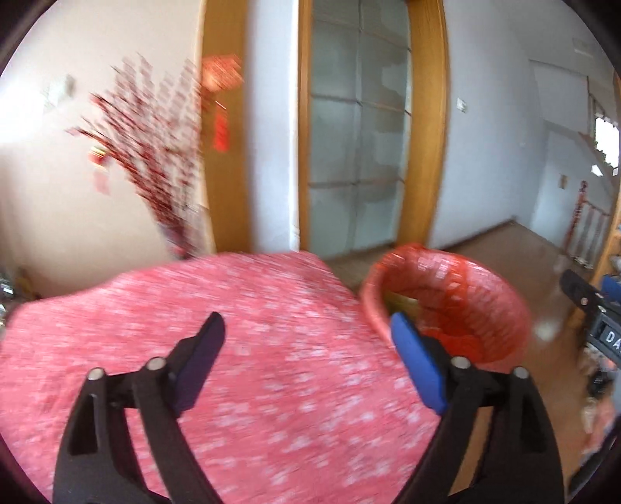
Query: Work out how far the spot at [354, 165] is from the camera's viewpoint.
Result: About 138.2 centimetres.
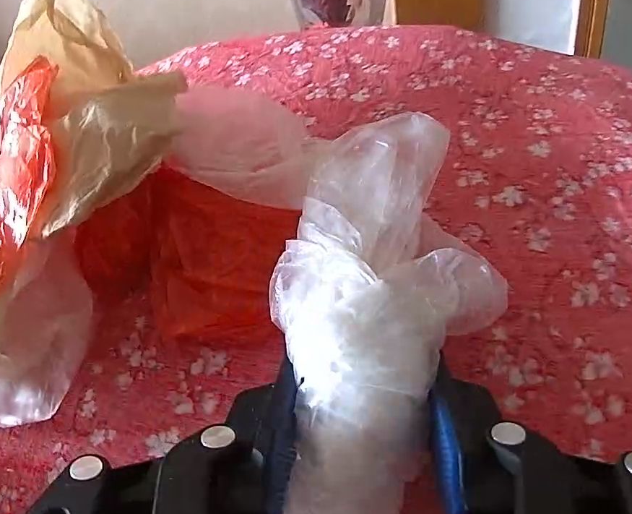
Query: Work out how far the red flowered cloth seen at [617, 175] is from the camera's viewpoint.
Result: About 16.9 centimetres.
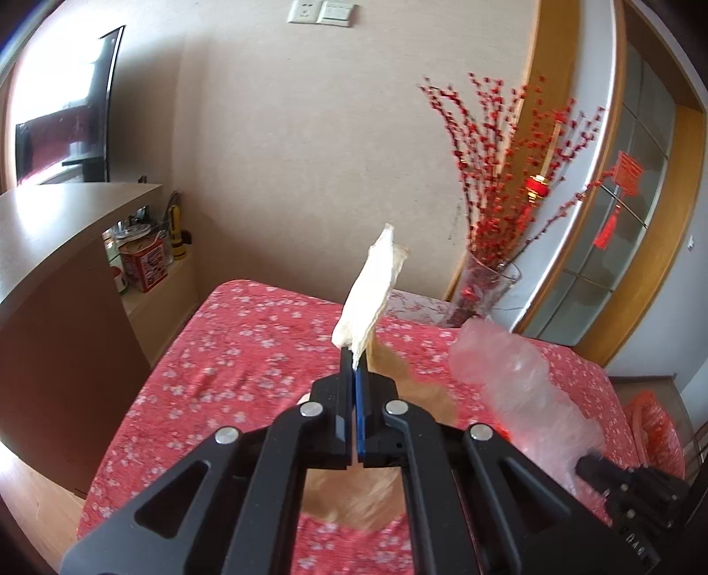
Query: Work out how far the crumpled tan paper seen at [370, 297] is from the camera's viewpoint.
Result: About 11.9 centimetres.
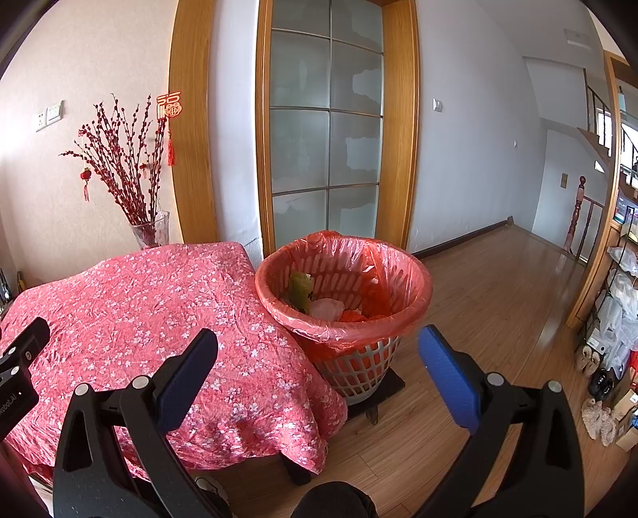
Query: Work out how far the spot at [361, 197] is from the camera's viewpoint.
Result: About 171.3 centimetres.
